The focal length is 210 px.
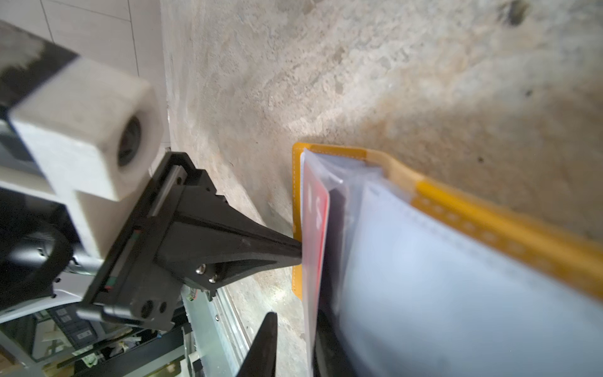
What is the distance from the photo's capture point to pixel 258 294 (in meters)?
0.227

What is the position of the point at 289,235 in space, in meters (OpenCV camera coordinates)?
(-0.001, 0.023, 0.159)

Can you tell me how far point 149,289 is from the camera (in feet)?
0.348

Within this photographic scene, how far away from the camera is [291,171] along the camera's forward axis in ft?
0.476

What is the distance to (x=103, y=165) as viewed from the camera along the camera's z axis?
65 millimetres

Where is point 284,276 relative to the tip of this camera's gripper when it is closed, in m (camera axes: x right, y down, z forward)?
(-0.004, 0.007, 0.082)

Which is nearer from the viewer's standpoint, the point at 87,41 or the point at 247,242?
the point at 247,242

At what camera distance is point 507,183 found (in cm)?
6.1

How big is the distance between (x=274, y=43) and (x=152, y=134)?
0.322ft

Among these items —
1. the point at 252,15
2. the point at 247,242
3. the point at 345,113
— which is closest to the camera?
the point at 345,113

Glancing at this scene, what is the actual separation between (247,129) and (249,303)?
18.3cm

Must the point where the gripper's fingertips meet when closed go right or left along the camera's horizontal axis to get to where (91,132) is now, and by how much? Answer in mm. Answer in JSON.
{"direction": "left", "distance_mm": 54}

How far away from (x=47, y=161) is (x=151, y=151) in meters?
0.035

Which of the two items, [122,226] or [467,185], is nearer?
[467,185]

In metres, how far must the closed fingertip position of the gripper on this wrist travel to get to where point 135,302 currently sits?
0.071

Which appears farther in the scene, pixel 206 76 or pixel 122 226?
pixel 206 76

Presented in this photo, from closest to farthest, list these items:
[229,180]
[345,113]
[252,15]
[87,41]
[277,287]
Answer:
1. [345,113]
2. [252,15]
3. [277,287]
4. [229,180]
5. [87,41]

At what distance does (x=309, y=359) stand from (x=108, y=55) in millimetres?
610

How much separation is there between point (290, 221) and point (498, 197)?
0.113 metres

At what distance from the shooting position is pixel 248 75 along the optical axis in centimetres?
17.0

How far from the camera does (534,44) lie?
0.054m

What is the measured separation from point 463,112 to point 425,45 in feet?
0.085

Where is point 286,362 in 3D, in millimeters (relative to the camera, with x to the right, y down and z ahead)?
(-3, 139, 198)

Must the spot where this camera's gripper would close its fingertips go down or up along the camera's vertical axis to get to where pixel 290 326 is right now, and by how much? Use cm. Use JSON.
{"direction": "down", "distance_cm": 4.7}

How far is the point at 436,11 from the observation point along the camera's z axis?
0.226 ft

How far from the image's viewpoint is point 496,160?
62 mm

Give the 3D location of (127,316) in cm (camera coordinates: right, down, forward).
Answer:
(-7.5, 4.8, 9.7)
